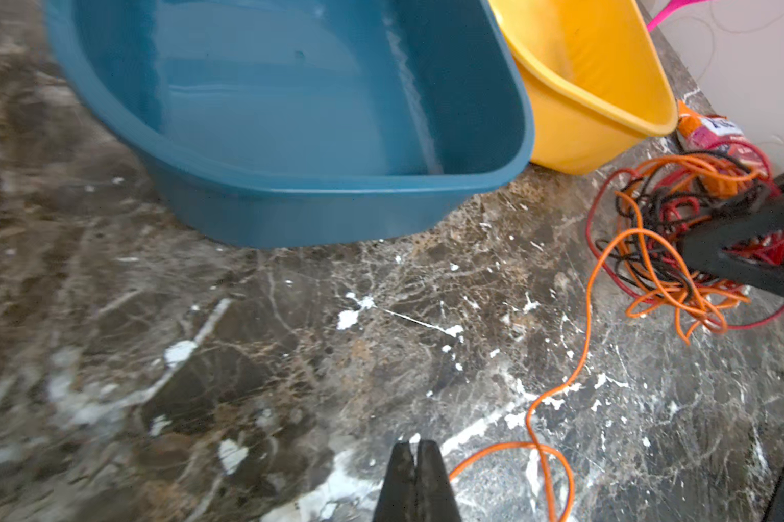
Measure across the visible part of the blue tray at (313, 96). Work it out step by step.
Actual span ≈ 15.1 cm
Edges: (87, 104), (528, 104)
Apparent span = 528 − 87 = 441 px
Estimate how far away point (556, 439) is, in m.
0.180
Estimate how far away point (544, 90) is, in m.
0.184
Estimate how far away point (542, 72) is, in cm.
17.5
